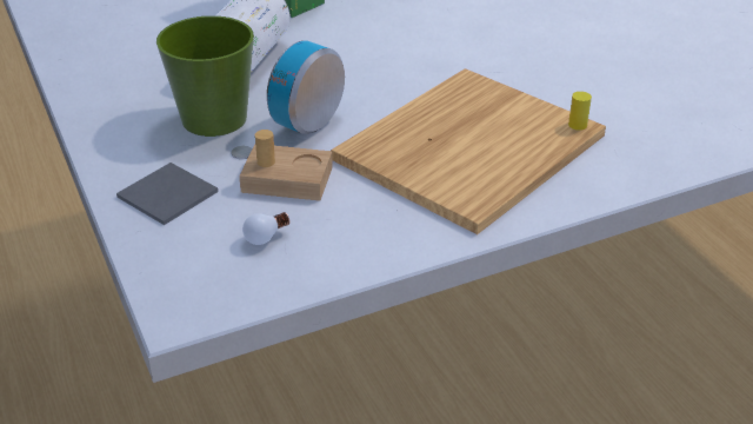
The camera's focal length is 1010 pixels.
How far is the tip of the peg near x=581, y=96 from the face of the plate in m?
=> 0.03 m
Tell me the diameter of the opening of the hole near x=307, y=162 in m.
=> 0.03 m
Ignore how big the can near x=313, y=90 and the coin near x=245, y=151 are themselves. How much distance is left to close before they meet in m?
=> 0.03 m
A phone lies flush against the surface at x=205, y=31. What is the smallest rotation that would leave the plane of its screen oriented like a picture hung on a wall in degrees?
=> 9°
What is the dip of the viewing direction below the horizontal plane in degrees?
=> 37°
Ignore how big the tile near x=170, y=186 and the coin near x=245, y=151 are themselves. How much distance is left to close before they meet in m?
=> 0.05 m
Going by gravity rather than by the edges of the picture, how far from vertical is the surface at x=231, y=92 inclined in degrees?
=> 9°
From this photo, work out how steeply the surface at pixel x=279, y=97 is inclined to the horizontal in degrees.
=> 77°
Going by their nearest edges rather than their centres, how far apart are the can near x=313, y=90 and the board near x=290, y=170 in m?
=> 0.03 m
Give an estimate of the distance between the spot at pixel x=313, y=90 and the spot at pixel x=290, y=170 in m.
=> 0.09 m
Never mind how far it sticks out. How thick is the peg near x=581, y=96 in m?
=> 0.02 m
